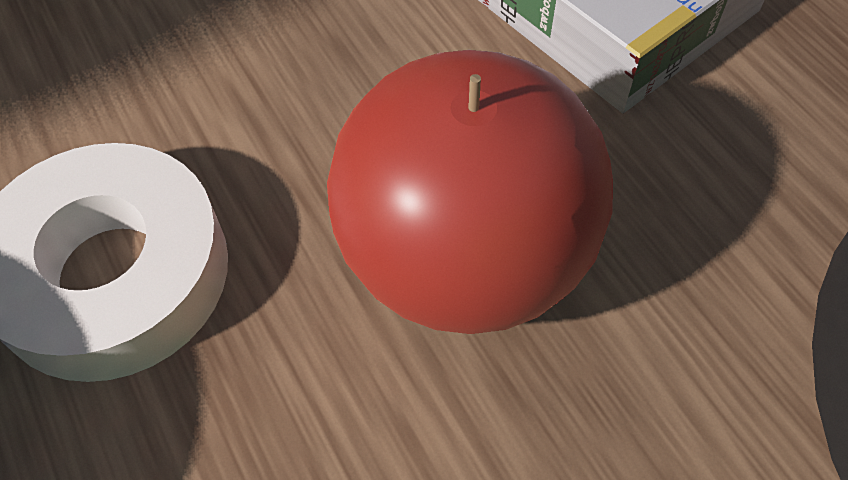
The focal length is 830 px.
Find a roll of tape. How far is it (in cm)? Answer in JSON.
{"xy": [129, 305], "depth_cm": 22.7}
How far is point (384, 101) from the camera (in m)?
0.204
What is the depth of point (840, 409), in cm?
21.6
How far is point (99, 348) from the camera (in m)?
0.221
